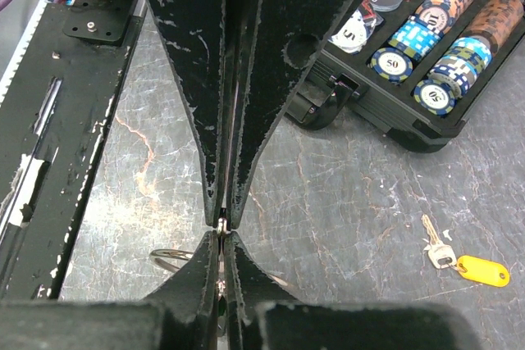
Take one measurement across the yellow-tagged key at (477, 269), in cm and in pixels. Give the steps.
Real size: about 4.9 cm
Edges: (457, 264), (509, 277)
Size in pixels = sqrt((509 - 457)^2 + (277 - 264)^2) = 54 px
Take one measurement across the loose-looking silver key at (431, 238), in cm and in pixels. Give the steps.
Real size: about 4.6 cm
Edges: (422, 223), (448, 267)
Size in pixels = sqrt((448 - 422)^2 + (267 - 223)^2) = 51 px
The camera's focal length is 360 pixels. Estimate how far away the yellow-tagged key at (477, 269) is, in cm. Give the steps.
Depth = focal length * real size / size in pixels = 360 * 4.9 / 54 = 32.7 cm
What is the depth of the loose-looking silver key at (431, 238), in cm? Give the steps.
Depth = focal length * real size / size in pixels = 360 * 4.6 / 51 = 32.5 cm
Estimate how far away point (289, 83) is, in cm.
9.1
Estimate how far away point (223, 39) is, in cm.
8.5
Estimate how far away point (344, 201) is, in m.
0.350
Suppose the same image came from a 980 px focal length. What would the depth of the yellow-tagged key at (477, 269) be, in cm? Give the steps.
Depth = focal length * real size / size in pixels = 980 * 4.9 / 54 = 88.9 cm
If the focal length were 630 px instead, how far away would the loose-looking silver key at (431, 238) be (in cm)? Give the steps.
Depth = focal length * real size / size in pixels = 630 * 4.6 / 51 = 56.8 cm
